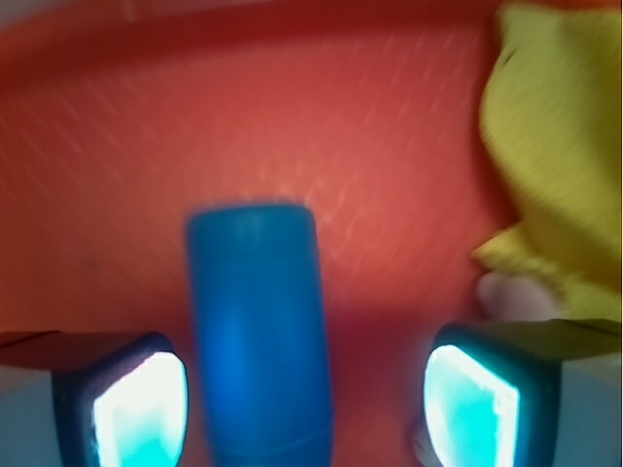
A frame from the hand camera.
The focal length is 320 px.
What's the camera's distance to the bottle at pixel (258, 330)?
It's about 74 millimeters away.
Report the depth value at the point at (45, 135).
The depth is 97 millimeters.
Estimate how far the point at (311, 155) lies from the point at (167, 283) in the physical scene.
approx 62 millimeters
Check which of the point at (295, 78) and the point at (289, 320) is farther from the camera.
The point at (295, 78) is deeper.
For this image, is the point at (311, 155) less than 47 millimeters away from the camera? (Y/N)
N
